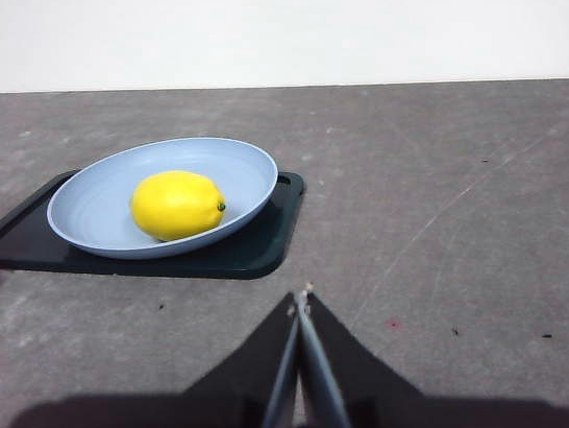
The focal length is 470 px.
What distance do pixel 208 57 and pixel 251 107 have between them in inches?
5.66

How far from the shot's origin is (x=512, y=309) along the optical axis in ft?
0.98

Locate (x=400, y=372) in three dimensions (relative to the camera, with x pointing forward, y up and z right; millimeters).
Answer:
(265, -90, 66)

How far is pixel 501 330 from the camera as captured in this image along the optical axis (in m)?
0.28

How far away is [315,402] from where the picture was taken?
101mm

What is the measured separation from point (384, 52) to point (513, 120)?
0.24 metres

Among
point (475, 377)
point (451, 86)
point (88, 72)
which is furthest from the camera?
point (88, 72)

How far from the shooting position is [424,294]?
0.32 m

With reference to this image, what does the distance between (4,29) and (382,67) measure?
0.63 metres

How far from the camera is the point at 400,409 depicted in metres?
0.06

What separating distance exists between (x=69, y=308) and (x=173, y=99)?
47.8 centimetres

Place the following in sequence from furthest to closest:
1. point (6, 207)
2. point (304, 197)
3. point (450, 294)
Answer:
point (6, 207) > point (304, 197) > point (450, 294)

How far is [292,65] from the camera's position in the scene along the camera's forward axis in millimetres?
749

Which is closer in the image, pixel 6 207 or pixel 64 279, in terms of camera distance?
pixel 64 279

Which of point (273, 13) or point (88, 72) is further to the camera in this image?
point (88, 72)

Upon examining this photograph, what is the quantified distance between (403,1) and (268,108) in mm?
249

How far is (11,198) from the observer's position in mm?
494

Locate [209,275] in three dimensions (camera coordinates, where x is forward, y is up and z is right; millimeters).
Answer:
(353, -46, -56)

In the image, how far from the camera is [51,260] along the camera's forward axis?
379 millimetres

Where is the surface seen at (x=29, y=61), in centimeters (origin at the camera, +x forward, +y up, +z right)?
(81.9, 26.0, -43.3)

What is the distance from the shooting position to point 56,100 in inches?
31.01

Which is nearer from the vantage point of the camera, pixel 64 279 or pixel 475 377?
pixel 475 377

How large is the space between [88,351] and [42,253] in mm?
127
